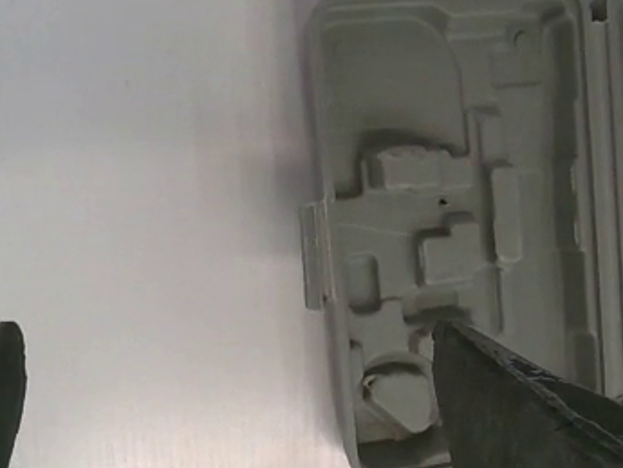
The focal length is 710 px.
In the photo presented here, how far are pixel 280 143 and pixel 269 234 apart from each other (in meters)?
0.04

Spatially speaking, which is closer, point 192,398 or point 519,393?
point 519,393

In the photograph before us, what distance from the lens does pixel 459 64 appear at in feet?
1.02

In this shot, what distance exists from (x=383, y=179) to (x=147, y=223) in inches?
3.86

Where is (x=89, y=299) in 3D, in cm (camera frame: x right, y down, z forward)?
(-9.1, 2.7, 28.1)

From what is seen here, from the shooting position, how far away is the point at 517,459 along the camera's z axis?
0.11 meters

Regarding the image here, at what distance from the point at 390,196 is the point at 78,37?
14.3 centimetres

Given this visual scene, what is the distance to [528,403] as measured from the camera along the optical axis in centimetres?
10.5

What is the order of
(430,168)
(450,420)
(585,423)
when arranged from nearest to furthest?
(585,423) → (450,420) → (430,168)

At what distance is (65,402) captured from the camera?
280mm

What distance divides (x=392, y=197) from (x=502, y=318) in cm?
7.6

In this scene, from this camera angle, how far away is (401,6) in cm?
29.1

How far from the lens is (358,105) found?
0.986 feet

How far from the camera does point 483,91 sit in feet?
1.03

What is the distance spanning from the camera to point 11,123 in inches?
10.61

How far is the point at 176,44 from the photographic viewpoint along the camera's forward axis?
0.28 m

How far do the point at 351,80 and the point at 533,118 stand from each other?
3.32 inches

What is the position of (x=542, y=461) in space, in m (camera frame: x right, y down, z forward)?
(0.032, 0.032, 0.101)

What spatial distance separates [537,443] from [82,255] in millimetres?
218

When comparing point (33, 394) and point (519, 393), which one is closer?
point (519, 393)

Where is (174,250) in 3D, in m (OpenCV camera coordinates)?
(-0.057, 0.007, 0.289)

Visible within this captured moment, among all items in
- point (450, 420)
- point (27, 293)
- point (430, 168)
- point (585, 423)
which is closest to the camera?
point (585, 423)

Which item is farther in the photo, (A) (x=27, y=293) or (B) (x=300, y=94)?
(B) (x=300, y=94)
